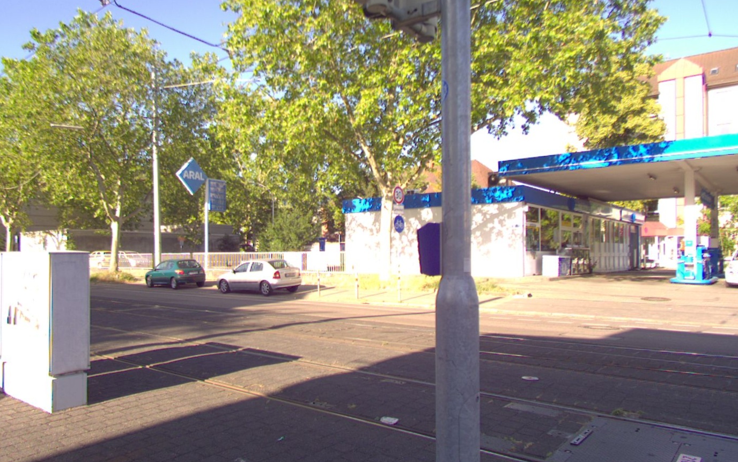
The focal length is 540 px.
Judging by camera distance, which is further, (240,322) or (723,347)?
(240,322)

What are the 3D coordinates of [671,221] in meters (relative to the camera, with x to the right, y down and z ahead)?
(27.95, -0.83, 53.17)

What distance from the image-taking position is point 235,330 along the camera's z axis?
9.33 metres

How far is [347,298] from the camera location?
63.0 feet

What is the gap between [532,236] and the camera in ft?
80.6

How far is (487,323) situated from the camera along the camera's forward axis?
1171 centimetres

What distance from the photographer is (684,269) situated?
44729mm

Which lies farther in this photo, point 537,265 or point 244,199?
point 244,199

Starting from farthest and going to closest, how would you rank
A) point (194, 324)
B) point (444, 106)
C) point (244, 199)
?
point (244, 199) > point (194, 324) > point (444, 106)

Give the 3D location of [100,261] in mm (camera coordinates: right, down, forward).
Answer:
(-19553, 2171, 37135)

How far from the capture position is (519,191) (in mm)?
23535

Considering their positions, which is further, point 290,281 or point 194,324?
point 290,281

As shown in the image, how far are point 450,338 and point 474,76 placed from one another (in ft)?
23.9

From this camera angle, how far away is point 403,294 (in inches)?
778

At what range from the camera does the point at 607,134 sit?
51.5m

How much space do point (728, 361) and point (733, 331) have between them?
4.86 meters

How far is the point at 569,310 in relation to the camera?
49.0 feet

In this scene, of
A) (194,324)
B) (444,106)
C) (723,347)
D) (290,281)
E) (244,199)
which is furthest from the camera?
(244,199)

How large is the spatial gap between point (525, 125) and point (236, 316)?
1448 centimetres

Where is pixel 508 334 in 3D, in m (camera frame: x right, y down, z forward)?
(2.35, 1.73, 9.39)

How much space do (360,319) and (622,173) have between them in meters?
17.3

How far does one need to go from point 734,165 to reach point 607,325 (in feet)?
49.1

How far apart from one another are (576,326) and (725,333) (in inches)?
96.4
